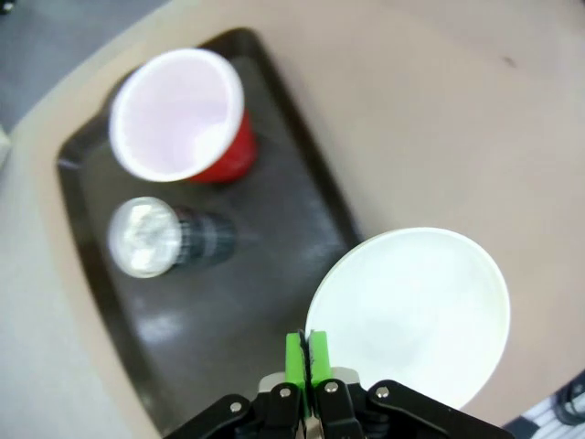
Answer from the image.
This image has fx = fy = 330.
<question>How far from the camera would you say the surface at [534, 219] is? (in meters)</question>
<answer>0.260</answer>
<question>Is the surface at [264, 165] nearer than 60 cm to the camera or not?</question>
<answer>yes</answer>
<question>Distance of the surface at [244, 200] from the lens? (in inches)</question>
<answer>11.6</answer>
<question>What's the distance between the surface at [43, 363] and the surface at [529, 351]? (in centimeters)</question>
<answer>58.5</answer>
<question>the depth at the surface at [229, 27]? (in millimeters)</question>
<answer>302</answer>
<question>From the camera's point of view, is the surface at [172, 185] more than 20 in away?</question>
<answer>no</answer>
